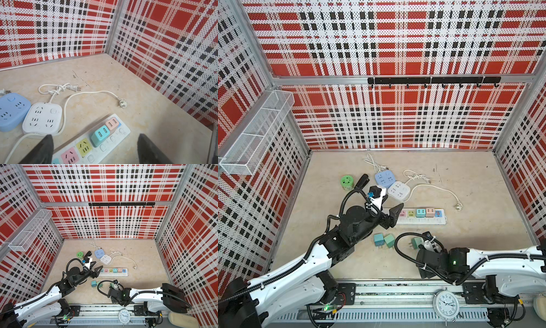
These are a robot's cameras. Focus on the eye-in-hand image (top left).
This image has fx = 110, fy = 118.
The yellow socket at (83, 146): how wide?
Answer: It's about 3.3 cm across.
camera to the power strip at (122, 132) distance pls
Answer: Its depth is about 35.4 cm.
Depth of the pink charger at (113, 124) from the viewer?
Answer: Close to 31.5 cm.
